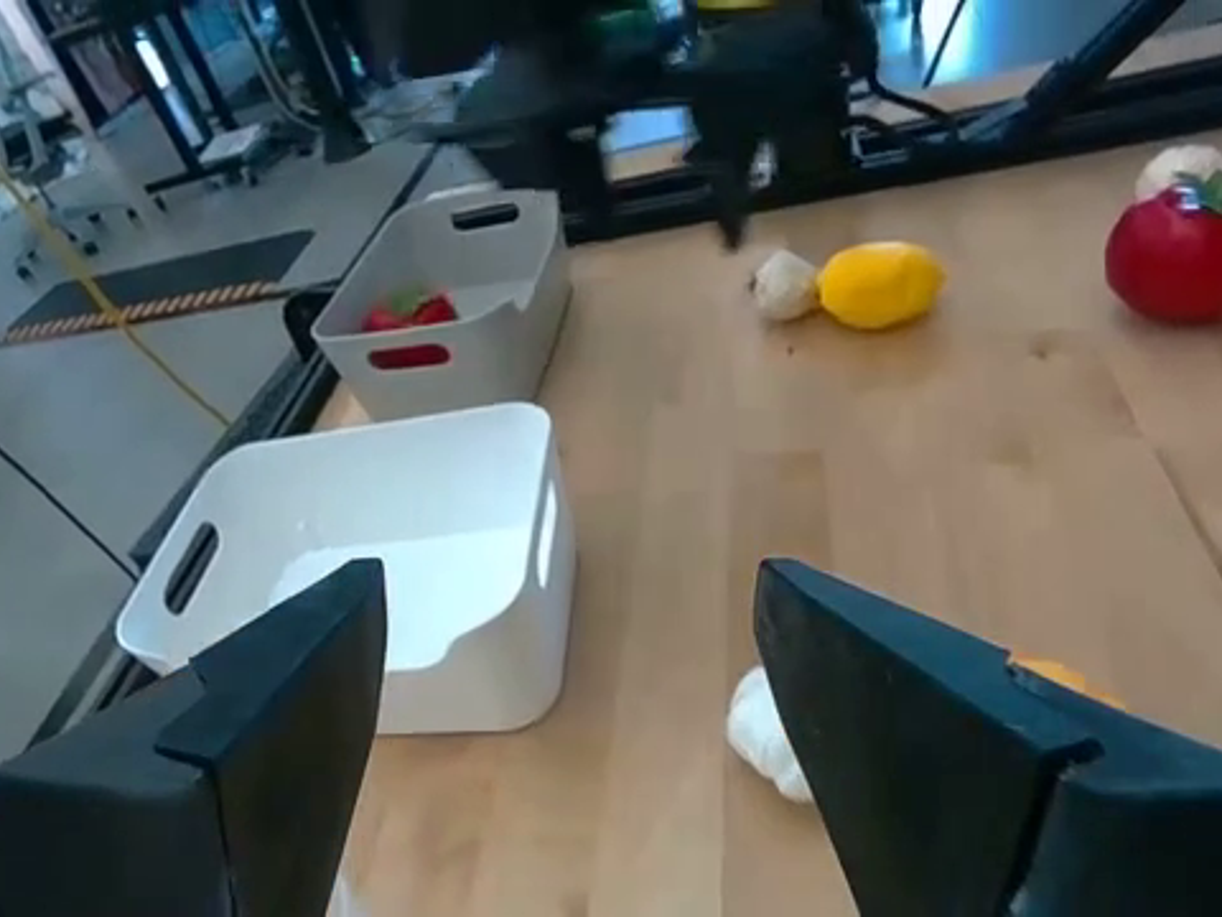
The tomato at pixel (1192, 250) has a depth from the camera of 38.8 cm.
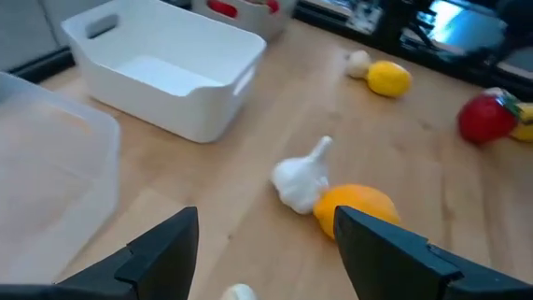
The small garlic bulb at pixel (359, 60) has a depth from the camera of 48.7 cm.
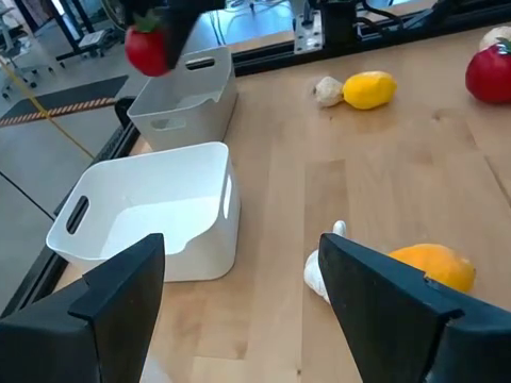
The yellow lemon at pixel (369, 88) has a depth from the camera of 45.7 cm.
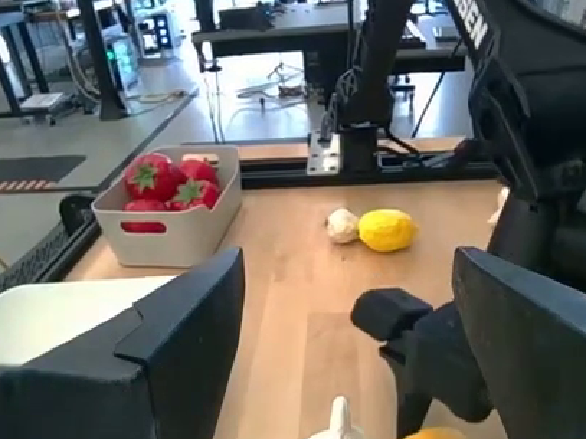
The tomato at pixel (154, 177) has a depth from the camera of 58.3 cm.
